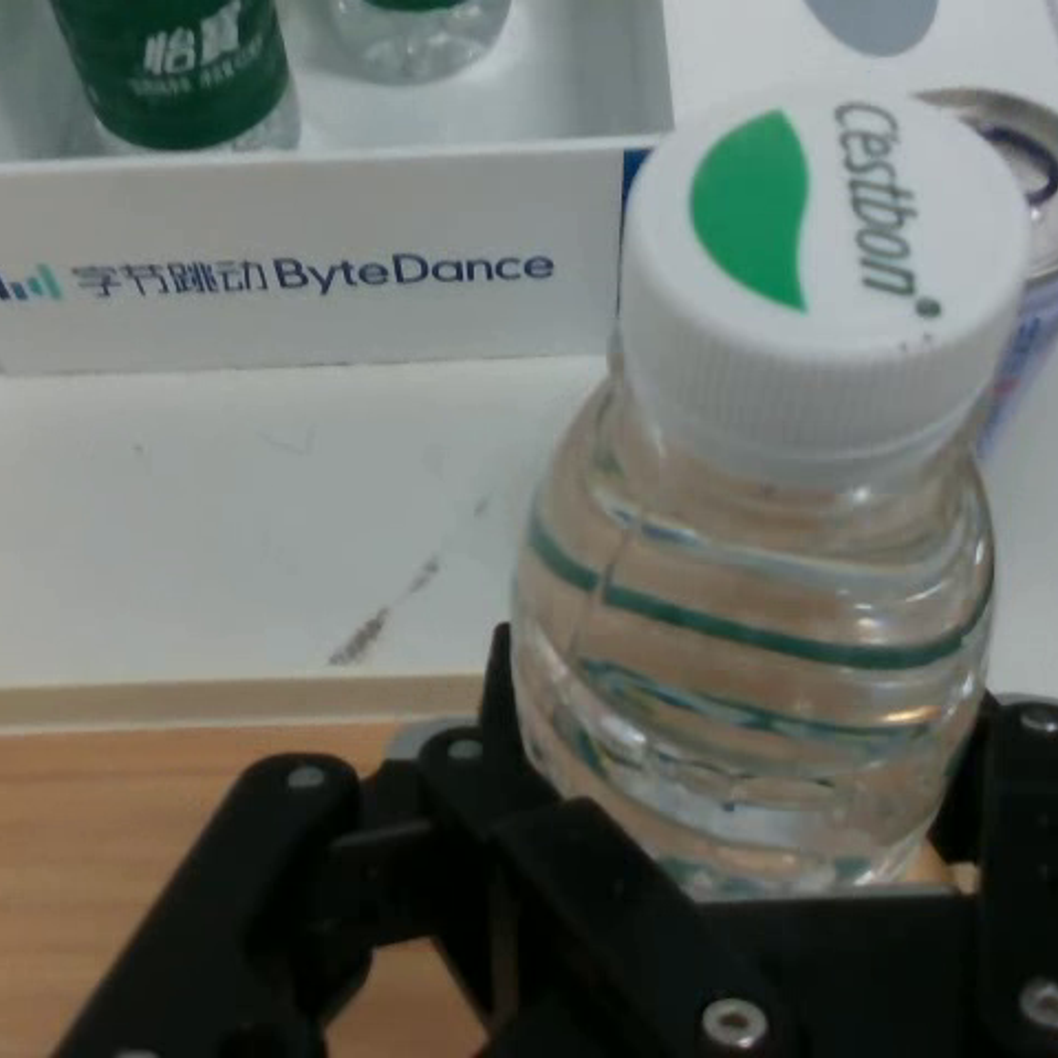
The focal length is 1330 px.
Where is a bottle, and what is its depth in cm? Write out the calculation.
Location: (406, 42)
Endpoints: (342, 41), (494, 41)
Apparent size = 494 − 342 = 152 px
True size ≈ 5.0 cm
Distance from the camera = focal length × true size ÷ apparent size = 1330 × 5.0 ÷ 152 = 43.8 cm
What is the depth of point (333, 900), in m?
0.134
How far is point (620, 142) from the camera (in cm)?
32.1
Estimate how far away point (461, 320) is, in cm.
37.3
